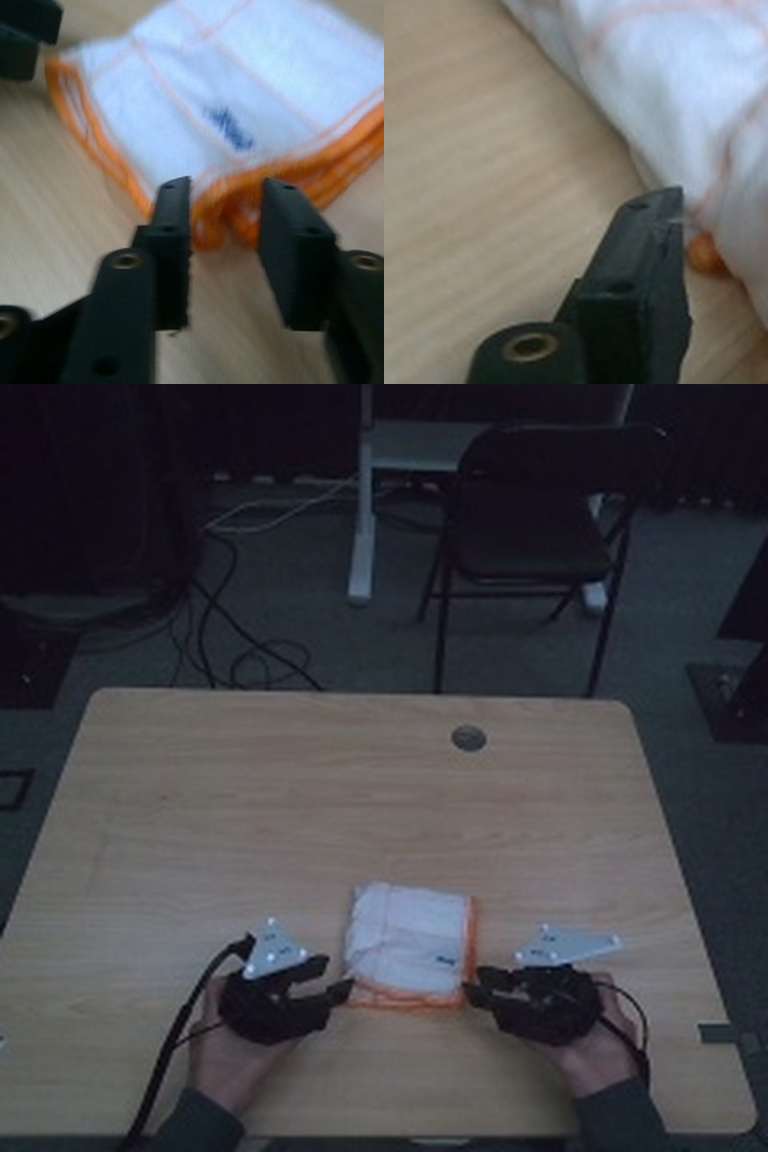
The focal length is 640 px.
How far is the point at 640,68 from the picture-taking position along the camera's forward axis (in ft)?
0.468

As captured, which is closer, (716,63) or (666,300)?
(666,300)

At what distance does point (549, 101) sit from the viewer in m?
0.167

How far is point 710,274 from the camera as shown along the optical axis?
136mm

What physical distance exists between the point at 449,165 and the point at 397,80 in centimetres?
3.0

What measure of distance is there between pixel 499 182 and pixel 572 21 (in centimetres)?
4.1

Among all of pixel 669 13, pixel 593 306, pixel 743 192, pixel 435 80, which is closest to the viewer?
pixel 593 306

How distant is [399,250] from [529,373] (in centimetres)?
8.1

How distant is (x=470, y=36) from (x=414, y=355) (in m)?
0.089

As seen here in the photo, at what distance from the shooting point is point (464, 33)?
181mm

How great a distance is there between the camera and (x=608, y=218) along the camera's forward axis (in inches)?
5.77

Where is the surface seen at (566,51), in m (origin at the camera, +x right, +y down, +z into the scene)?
(-0.001, -0.035, 0.164)

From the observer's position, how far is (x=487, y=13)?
18.6 cm

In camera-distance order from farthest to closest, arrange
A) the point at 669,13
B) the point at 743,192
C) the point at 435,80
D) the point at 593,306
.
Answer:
the point at 435,80, the point at 669,13, the point at 743,192, the point at 593,306

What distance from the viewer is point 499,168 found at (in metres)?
0.155

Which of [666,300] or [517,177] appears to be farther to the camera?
[517,177]

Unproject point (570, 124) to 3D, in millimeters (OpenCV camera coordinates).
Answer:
(-1, -17, 163)

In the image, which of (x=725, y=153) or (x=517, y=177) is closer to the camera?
(x=725, y=153)

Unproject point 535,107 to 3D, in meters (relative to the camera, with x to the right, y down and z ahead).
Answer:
(-0.009, -0.021, 0.166)

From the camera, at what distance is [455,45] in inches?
7.04

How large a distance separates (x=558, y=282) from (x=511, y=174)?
3.1 cm

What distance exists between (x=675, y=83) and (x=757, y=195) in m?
0.032

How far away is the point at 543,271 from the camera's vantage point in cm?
13.9
